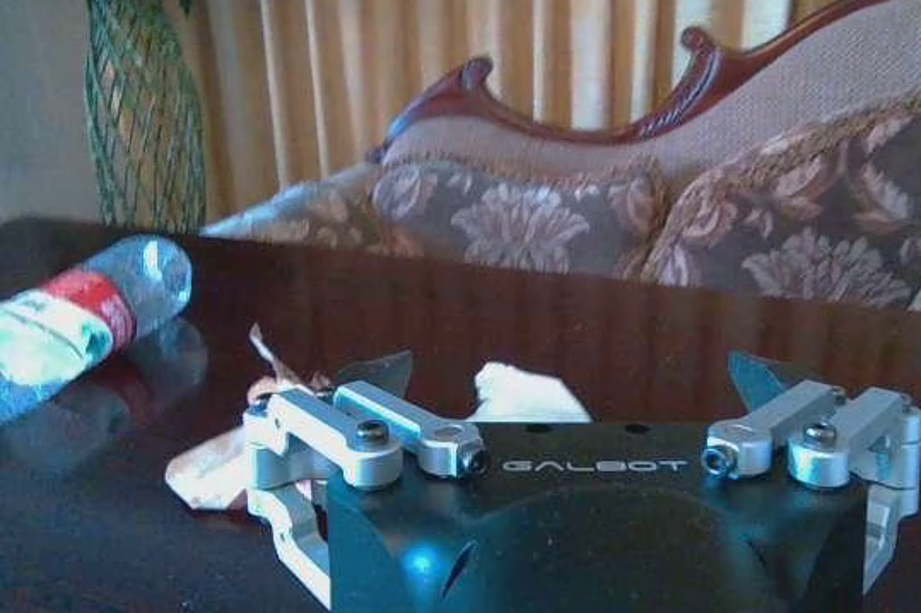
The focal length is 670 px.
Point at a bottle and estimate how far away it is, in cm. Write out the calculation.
Location: (77, 318)
Edge pixels: (54, 279), (106, 359)
Span in pixels = sqrt((106 - 54)^2 + (359 - 279)^2) = 95 px
Physical span: about 6.2 cm
Distance = focal length * physical span / span in pixels = 670 * 6.2 / 95 = 43.7 cm
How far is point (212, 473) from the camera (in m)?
0.321
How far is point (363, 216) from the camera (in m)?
1.605
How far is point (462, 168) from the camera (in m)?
1.605
